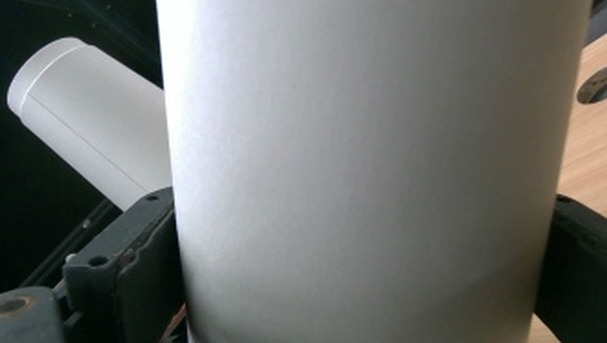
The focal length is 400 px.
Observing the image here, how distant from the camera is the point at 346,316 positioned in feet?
0.210

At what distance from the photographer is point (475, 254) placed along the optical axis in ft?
0.204

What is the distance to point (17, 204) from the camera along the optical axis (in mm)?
1223

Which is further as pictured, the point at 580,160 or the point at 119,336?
the point at 580,160

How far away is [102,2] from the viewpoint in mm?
1586

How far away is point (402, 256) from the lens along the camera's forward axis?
0.060 meters

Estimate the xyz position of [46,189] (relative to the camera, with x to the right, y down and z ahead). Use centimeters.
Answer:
(-81.9, 5.9, 127.7)

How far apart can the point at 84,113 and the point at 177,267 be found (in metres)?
0.174

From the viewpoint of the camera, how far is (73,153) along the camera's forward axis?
22.8cm

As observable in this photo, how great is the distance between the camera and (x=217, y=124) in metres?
0.062

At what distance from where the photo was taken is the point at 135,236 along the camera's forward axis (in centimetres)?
7.3

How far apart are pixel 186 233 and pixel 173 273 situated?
0.043ft

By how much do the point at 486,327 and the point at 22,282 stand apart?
4.619 feet

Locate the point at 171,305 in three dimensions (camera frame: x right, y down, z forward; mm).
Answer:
(-27, 28, 81)

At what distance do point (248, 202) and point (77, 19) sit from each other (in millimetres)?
1828

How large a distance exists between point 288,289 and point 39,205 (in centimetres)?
144.7

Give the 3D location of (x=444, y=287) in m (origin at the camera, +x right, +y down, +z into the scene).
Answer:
(0.023, 0.019, 0.063)

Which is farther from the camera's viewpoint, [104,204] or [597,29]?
[597,29]

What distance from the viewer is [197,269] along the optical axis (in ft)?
0.242

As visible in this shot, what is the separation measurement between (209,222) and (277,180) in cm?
1.6

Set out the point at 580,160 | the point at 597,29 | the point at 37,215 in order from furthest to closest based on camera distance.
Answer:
the point at 597,29 → the point at 37,215 → the point at 580,160

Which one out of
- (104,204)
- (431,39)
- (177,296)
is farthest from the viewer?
(104,204)

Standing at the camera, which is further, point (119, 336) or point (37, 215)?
point (37, 215)
